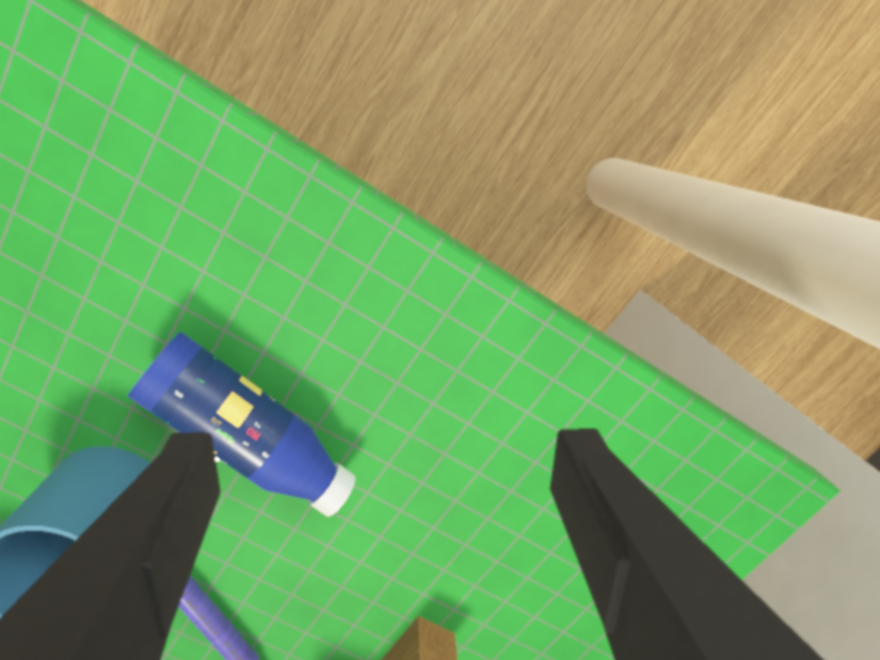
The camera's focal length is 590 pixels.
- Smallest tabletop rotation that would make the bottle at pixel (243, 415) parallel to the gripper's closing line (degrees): 41
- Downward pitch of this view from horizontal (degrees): 69
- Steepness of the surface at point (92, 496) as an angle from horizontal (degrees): 90
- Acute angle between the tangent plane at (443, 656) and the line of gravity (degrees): 0
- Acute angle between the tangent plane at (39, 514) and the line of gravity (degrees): 0
